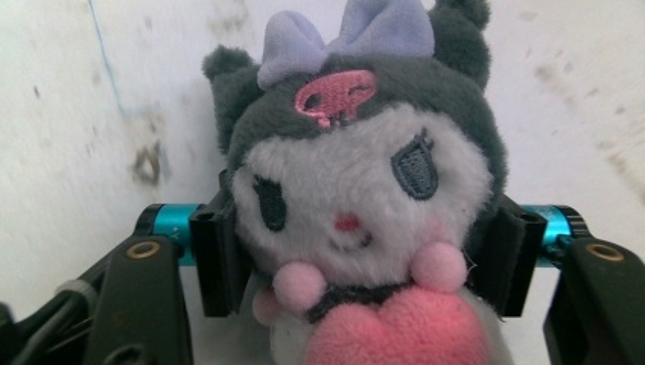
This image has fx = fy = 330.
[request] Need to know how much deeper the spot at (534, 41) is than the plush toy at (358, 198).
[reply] approx. 9.9 cm
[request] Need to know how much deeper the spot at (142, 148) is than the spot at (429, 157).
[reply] approx. 4.9 cm
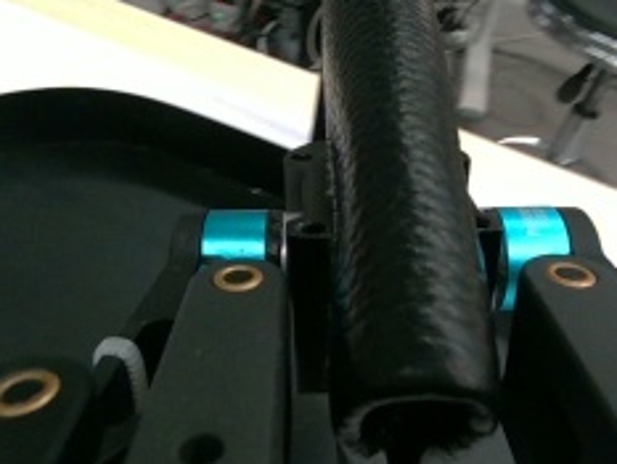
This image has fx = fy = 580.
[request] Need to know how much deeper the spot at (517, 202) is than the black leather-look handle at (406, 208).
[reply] approx. 23.1 cm
